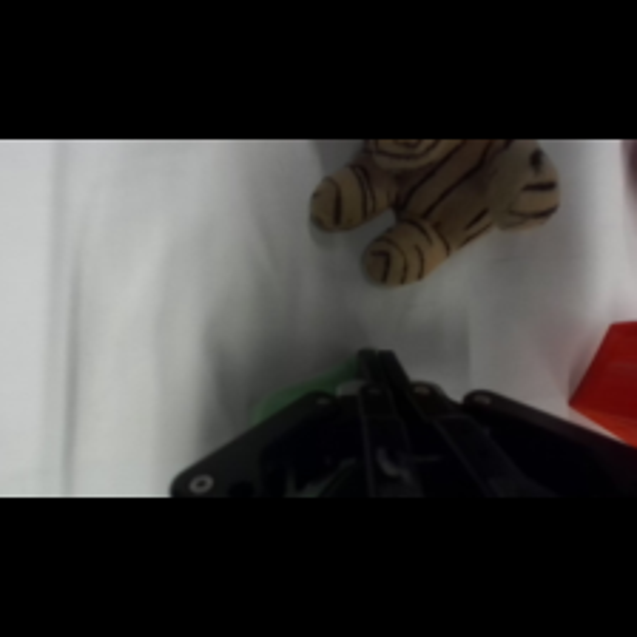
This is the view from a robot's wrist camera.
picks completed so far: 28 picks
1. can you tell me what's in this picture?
a black gripper reaches over a white cloth with a striped plush toy, a red angular object and something green partly hidden beneath the gripper.
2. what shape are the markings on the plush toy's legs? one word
stripes
3. how far between the point at (339,163) and the spot @ (615,376)
18.5 cm
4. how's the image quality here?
it's rather blurry and a bit dim.
5. which one closer to camera, the point at (442,288) or the striped tiger plush @ (433,200)?
the striped tiger plush @ (433,200)
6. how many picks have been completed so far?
28 picks
